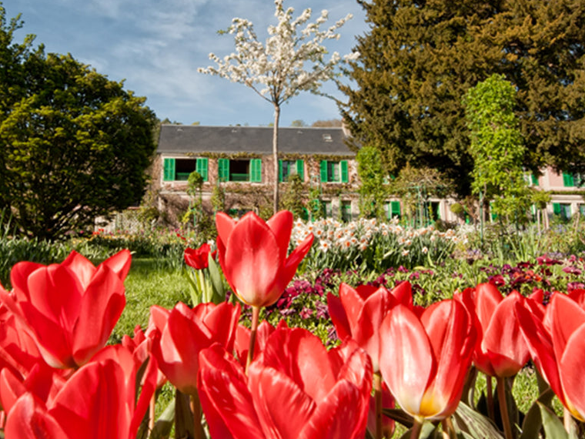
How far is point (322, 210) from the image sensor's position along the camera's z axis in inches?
878

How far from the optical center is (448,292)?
400 cm

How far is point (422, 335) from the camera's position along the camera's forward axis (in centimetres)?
45

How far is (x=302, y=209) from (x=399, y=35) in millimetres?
8623

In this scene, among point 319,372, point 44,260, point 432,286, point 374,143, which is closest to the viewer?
point 319,372

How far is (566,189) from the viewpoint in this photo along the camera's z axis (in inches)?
1124

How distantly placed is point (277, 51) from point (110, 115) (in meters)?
8.04

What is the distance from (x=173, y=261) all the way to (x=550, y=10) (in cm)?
1784

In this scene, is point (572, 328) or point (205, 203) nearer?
point (572, 328)

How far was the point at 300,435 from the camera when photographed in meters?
0.34

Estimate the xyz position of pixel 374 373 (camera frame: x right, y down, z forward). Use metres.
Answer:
(0.10, 0.18, 0.57)

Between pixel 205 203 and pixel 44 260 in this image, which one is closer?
pixel 44 260

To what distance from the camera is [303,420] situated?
1.15 ft

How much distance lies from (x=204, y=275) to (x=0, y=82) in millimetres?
9074

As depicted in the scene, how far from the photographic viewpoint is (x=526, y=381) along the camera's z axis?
2.69 m

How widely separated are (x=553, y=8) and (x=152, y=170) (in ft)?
65.6

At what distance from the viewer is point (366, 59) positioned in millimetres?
21936

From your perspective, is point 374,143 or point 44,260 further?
point 374,143

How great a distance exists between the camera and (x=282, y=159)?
26798 mm

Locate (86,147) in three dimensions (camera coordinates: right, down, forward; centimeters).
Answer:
(-449, -158, 1102)

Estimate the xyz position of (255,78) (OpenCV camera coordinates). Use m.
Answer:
(-1.29, -5.12, 17.74)

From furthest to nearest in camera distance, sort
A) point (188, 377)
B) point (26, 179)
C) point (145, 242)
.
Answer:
point (145, 242) > point (26, 179) > point (188, 377)

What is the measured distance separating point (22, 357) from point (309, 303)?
12.6 ft
